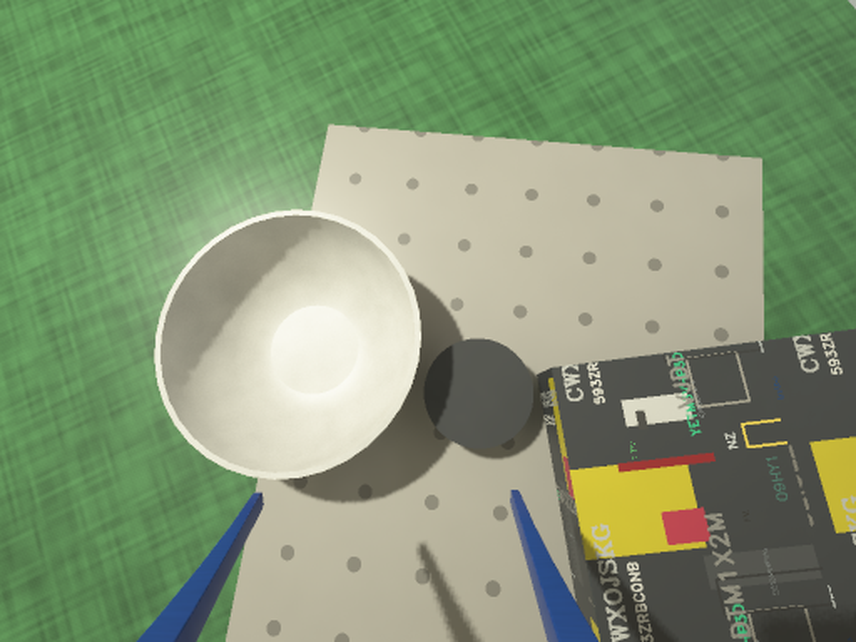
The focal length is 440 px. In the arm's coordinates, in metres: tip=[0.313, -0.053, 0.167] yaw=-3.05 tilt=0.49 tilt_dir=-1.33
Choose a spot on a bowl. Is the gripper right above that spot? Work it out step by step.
Bowl: pixel (288, 345)
Where the gripper would land: (414, 464)
Offset right in the image ≈ -0.077 m
Offset up in the image ≈ 0.069 m
Image right, in the arm's axes = (cos(yaw), sin(yaw)) = (cos(-3.05), sin(-3.05)) = (-0.996, -0.091)
Image up, in the arm's axes = (-sin(yaw), cos(yaw)) = (0.091, -0.996)
Move = offset right * image right + offset up * image up = -0.077 * (-0.996, -0.091) + 0.069 * (0.091, -0.996) = (0.083, -0.062) m
Target = tip + move = (0.313, -0.053) + (0.083, -0.062) = (0.396, -0.115) m
Distance to move = sqrt(0.083^2 + (-0.062)^2) = 0.104 m
Lined up (within 0.02 m)? 0.104 >= 0.02, so no
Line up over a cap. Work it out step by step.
Cap: pixel (478, 393)
Where the gripper would land: (414, 464)
Offset right in the image ≈ 0.037 m
Offset up in the image ≈ 0.039 m
Image right, in the arm's axes = (cos(yaw), sin(yaw)) = (cos(-3.05), sin(-3.05)) = (-0.996, -0.091)
Image up, in the arm's axes = (-sin(yaw), cos(yaw)) = (0.091, -0.996)
Move = offset right * image right + offset up * image up = 0.037 * (-0.996, -0.091) + 0.039 * (0.091, -0.996) = (-0.033, -0.042) m
Target = tip + move = (0.313, -0.053) + (-0.033, -0.042) = (0.280, -0.095) m
Distance to move = sqrt((-0.033)^2 + (-0.042)^2) = 0.053 m
Already lined up (within 0.02 m)? 0.053 >= 0.02, so no
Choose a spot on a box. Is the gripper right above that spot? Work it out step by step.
Box: pixel (711, 490)
Where the gripper would land: (414, 464)
Offset right in the image ≈ 0.140 m
Offset up in the image ≈ -0.007 m
Image right, in the arm's axes = (cos(yaw), sin(yaw)) = (cos(-3.05), sin(-3.05)) = (-0.996, -0.091)
Image up, in the arm's axes = (-sin(yaw), cos(yaw)) = (0.091, -0.996)
Move = offset right * image right + offset up * image up = 0.140 * (-0.996, -0.091) + (-0.007) * (0.091, -0.996) = (-0.140, -0.006) m
Target = tip + move = (0.313, -0.053) + (-0.140, -0.006) = (0.173, -0.059) m
Distance to move = sqrt((-0.140)^2 + (-0.006)^2) = 0.140 m
Lined up (within 0.02 m)? 0.140 >= 0.02, so no
